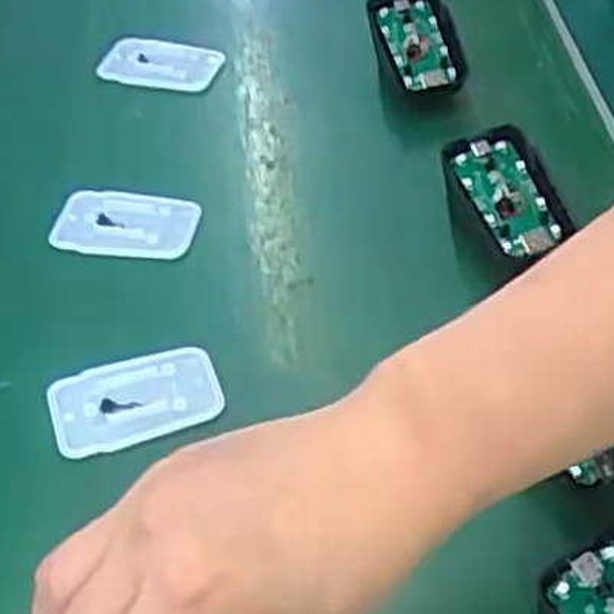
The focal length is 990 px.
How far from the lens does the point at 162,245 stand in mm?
476

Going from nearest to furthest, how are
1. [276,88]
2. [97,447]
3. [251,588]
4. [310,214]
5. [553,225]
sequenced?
[251,588]
[97,447]
[553,225]
[310,214]
[276,88]

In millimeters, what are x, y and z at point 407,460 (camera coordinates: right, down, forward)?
(26, 41, 259)

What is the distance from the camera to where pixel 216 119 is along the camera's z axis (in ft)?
1.805

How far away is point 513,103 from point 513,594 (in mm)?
274

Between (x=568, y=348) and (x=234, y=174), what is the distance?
29.0 cm

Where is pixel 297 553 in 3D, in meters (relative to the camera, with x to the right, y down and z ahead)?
(-0.002, 0.063, 0.250)

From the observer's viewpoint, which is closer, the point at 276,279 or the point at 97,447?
the point at 97,447

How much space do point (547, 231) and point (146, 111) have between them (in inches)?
9.55

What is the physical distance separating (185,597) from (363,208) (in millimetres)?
296

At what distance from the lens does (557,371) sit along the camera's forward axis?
0.259 meters

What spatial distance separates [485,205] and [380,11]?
0.533ft

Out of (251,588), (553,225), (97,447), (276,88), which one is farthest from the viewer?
(276,88)

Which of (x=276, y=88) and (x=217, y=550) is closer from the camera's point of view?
(x=217, y=550)

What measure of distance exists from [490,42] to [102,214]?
25.5cm

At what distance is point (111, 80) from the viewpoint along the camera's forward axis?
581 millimetres

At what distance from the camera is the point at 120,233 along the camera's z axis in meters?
0.480

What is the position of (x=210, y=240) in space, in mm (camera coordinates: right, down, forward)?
(-47, -32, 484)

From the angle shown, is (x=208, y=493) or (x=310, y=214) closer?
(x=208, y=493)

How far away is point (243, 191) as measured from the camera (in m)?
0.508

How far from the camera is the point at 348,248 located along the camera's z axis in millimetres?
480

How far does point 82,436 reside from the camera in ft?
1.311

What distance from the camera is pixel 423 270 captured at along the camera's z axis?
1.524 feet
